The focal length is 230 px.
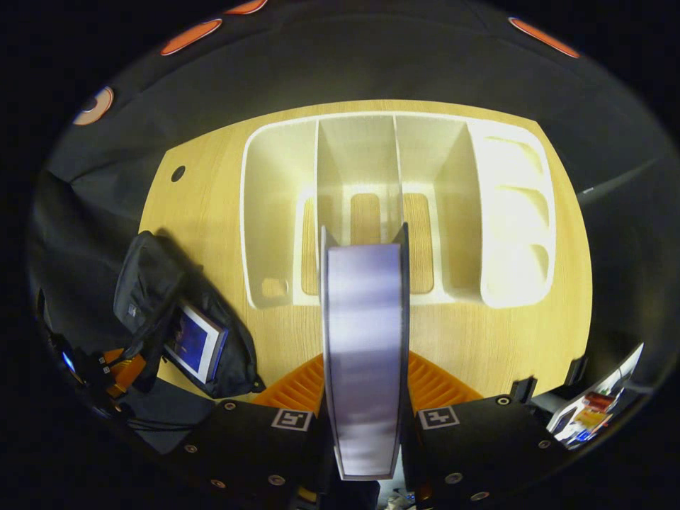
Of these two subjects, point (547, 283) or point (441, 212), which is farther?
point (441, 212)

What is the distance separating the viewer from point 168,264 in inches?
14.03

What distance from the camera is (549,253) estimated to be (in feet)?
0.521

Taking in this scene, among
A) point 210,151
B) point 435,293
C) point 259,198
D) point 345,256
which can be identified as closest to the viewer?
point 345,256

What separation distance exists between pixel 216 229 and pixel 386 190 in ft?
1.087

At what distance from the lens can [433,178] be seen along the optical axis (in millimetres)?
316

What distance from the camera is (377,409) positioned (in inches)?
3.63

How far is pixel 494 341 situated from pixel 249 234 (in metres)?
0.403

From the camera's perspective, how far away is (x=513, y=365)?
0.269 metres

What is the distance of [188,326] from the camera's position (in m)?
0.338

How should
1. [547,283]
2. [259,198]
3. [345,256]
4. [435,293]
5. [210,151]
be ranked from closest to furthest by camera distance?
[345,256] < [547,283] < [259,198] < [435,293] < [210,151]

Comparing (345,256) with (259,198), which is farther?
(259,198)

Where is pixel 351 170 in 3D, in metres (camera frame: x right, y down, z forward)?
(0.015, -0.140, 0.312)

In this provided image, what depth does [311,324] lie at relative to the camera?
0.348 metres

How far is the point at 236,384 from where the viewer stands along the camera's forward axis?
0.335 metres

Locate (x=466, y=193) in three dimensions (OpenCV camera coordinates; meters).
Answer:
(0.139, -0.079, 0.217)

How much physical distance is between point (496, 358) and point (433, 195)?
0.335 metres

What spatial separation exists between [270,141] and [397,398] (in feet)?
0.968

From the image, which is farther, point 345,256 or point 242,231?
point 242,231

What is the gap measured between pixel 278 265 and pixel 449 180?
26.9 centimetres

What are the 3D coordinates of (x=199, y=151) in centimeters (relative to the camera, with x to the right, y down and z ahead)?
(-37.8, -31.0, 45.6)

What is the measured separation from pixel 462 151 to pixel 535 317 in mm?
339

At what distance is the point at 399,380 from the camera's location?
0.312 ft
